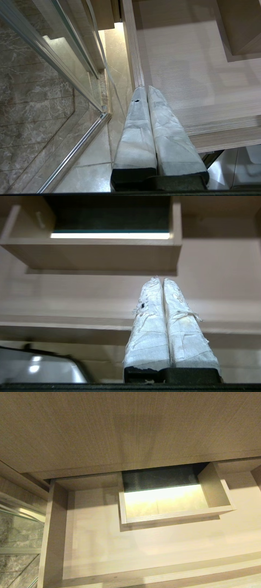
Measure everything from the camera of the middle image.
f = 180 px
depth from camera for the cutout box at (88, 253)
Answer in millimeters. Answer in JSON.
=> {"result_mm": 436}
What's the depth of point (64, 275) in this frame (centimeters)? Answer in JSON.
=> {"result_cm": 51.9}
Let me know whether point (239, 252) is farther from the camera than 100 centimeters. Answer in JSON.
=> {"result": false}
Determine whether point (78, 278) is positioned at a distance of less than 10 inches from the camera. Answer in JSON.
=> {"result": false}
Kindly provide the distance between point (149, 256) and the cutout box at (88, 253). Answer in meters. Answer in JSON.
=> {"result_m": 0.147}
